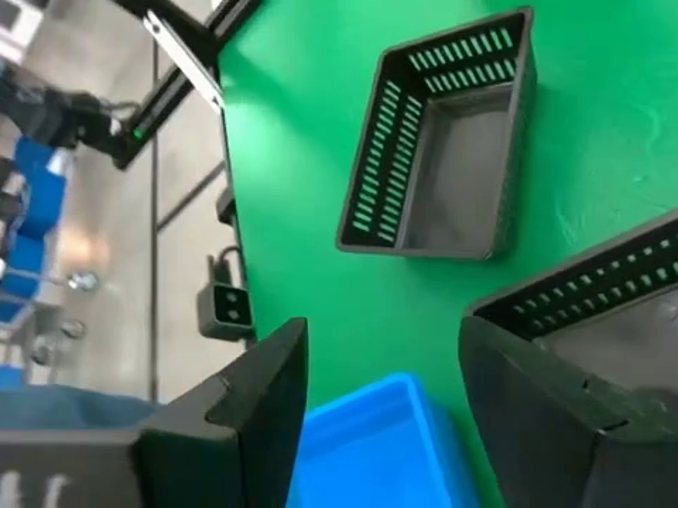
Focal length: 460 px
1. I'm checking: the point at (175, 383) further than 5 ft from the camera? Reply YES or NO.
YES
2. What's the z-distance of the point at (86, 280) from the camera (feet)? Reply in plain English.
The depth of the point at (86, 280) is 10.1 ft.
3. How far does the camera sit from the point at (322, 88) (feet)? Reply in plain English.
The point at (322, 88) has a depth from the camera of 1.5 ft.
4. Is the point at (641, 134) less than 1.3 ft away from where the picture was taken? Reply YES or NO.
YES
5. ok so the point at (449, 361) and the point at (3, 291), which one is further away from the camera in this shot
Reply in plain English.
Comparing how far the point at (449, 361) and the point at (3, 291) are from the camera, the farther is the point at (3, 291).
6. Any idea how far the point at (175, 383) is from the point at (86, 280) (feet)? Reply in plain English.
Measured point to point, the point at (175, 383) and the point at (86, 280) are 4.9 ft apart.
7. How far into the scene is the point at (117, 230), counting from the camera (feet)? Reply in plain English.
The distance between the lens and the point at (117, 230) is 9.9 ft.
